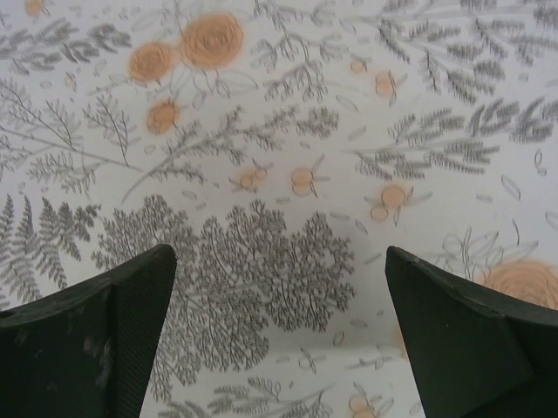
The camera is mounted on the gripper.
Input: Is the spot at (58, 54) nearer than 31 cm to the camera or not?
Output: yes
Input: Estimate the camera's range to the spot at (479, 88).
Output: 17.6 cm
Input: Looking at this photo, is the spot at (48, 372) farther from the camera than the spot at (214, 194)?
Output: no
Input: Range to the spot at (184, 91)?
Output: 20.5 cm
